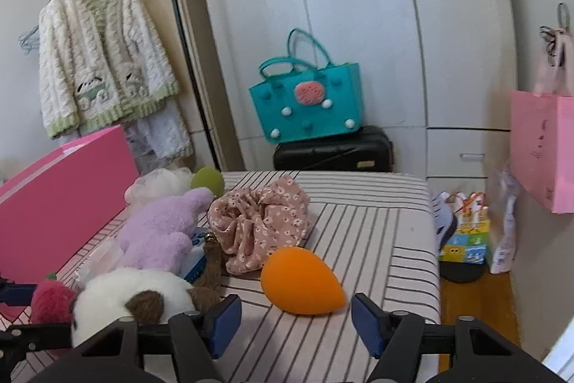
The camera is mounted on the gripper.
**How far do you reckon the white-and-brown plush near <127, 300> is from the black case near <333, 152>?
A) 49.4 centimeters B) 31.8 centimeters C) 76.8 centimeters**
C

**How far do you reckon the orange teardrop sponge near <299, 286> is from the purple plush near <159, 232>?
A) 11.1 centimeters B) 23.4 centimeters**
A

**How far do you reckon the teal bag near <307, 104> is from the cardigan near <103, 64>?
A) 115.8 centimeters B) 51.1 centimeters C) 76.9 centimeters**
C

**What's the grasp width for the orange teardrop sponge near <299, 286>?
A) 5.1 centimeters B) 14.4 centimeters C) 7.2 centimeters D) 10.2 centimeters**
A

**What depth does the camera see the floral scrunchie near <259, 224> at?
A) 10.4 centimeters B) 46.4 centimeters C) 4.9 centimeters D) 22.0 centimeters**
D

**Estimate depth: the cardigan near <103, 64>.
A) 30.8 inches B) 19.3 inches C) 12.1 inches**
A

